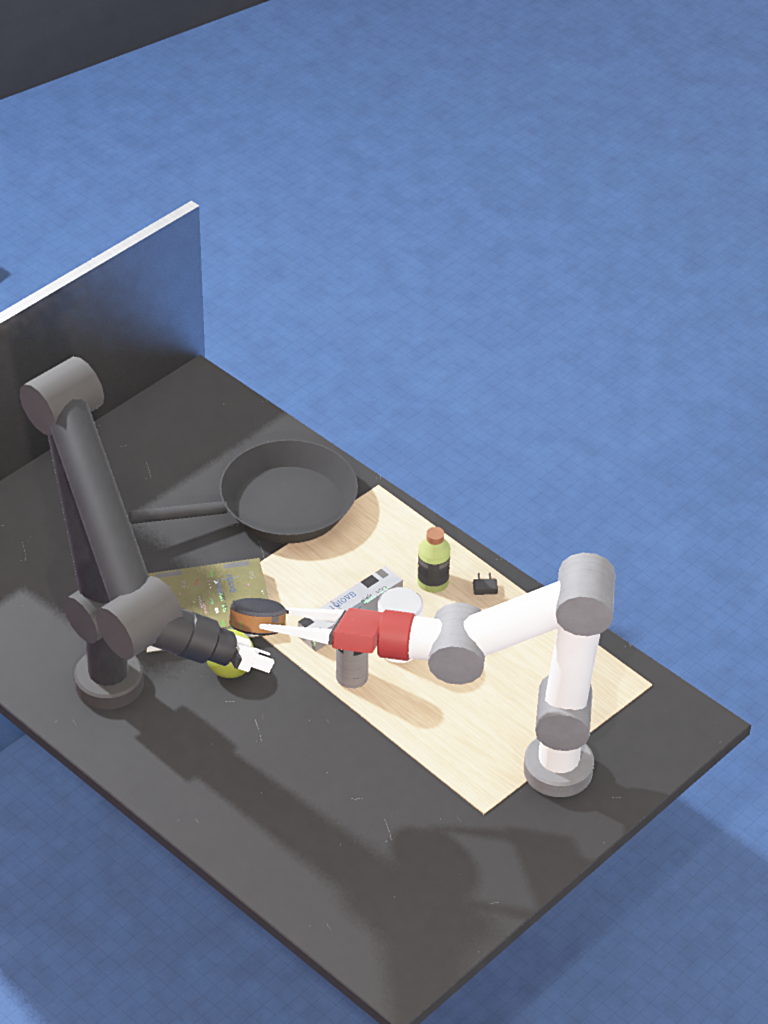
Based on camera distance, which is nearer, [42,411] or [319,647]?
[42,411]

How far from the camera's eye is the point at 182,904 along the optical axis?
4.649m

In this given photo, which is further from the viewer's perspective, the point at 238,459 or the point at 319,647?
the point at 238,459

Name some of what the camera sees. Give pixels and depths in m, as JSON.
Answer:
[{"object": "can", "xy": [256, 615], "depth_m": 3.800}, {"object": "plug", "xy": [485, 586], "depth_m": 4.285}]

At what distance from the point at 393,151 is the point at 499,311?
2.172 feet

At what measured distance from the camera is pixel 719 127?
6.418 metres

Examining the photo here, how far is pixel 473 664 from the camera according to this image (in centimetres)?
376.5

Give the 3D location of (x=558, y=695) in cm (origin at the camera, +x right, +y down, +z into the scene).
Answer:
(26.4, 27.8, 384.9)

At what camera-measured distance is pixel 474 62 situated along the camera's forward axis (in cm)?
660.4

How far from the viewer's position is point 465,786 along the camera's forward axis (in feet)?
13.094

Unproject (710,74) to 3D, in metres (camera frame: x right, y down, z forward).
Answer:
(0.846, -1.134, 6.585)

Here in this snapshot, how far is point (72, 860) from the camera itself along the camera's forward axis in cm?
471.6

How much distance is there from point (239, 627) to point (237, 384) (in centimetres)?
95.0

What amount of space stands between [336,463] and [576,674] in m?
0.827

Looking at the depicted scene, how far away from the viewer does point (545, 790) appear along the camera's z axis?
3.970m

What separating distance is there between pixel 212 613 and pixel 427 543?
37.6 centimetres

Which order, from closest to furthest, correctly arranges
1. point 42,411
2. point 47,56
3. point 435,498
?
point 42,411 < point 435,498 < point 47,56

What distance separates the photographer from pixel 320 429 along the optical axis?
557.9cm
